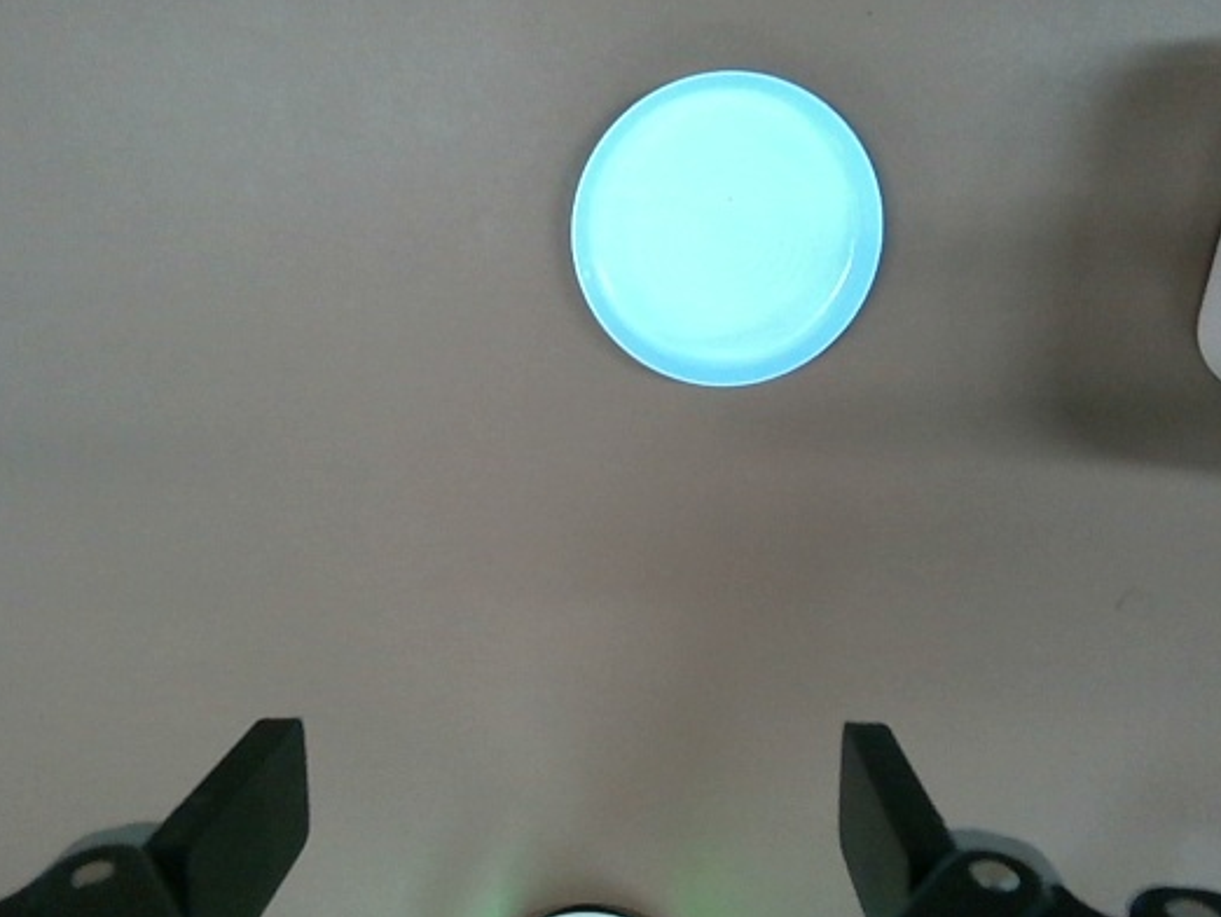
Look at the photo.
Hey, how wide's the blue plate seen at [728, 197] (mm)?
Roughly 184 millimeters
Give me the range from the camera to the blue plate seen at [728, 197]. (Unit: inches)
Roughly 21.6 inches
